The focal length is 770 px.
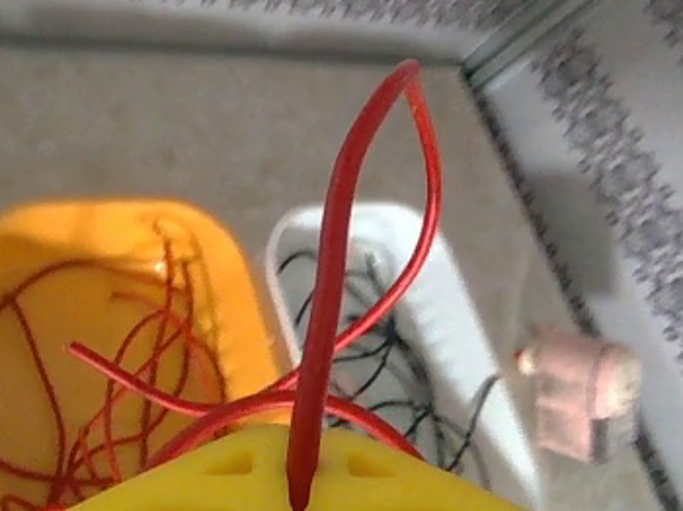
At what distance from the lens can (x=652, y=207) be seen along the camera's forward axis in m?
0.739

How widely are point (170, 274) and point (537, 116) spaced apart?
49.0 cm

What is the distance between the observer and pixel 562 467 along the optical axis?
0.642 m

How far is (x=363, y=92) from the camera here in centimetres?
68.9

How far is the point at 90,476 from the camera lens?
0.409m

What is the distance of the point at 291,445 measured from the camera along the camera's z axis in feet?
0.276

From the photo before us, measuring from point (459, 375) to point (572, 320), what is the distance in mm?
215

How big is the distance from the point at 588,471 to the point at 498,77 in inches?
15.97

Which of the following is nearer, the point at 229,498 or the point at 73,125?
the point at 229,498

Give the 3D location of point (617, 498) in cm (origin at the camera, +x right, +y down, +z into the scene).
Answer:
(22.7, 19.9, 66.6)

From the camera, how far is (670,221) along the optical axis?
0.728 meters

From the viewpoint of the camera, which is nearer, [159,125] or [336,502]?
[336,502]

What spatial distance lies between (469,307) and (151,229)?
0.233 meters

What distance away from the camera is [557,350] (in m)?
0.620

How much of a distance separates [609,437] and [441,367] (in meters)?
0.143

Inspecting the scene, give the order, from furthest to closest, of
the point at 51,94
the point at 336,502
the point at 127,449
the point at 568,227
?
1. the point at 568,227
2. the point at 51,94
3. the point at 127,449
4. the point at 336,502

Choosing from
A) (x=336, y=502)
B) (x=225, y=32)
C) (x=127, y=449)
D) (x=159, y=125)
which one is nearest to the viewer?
(x=336, y=502)

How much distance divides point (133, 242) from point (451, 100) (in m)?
0.415

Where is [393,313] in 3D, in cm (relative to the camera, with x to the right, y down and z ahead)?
(3.8, 4.2, 58.4)

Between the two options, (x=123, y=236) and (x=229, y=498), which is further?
(x=123, y=236)

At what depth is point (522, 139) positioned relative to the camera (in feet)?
2.722

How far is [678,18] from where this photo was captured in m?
0.693

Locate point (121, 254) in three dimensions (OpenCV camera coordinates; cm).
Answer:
(-13.4, -0.1, 46.2)
